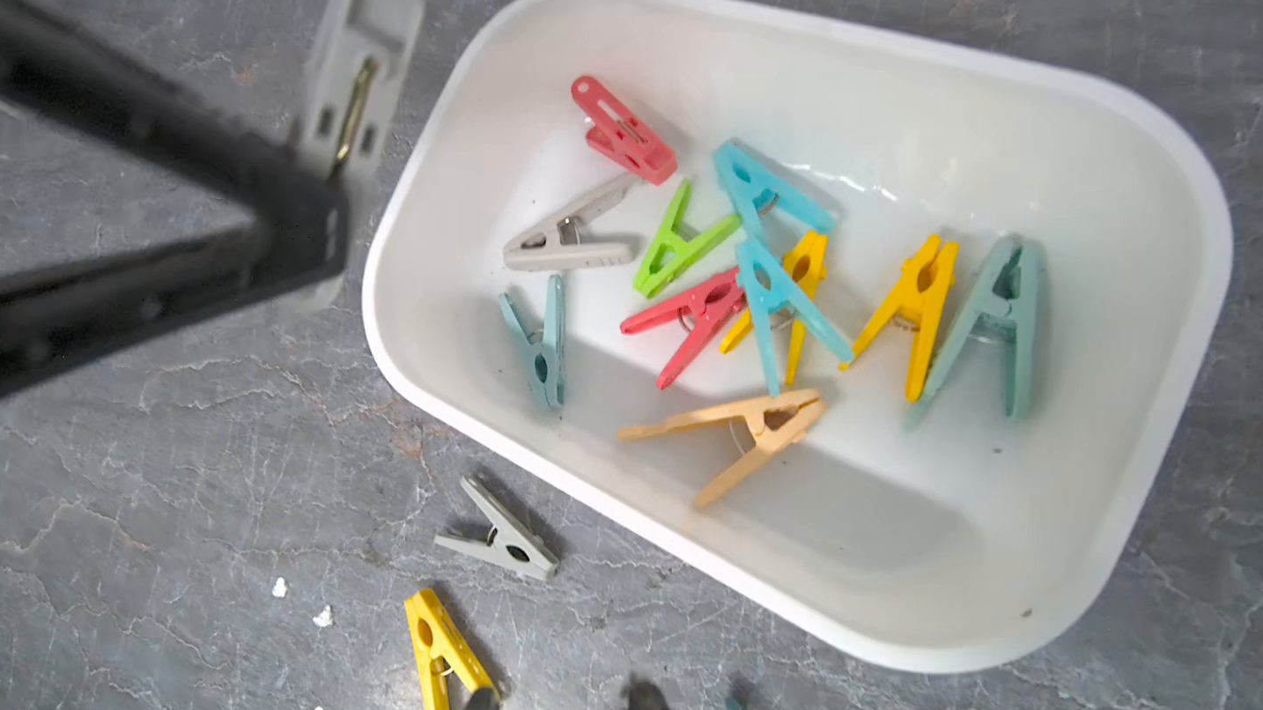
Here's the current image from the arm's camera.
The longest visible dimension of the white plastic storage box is 0.242 m.
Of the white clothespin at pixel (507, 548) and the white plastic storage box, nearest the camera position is the white plastic storage box.
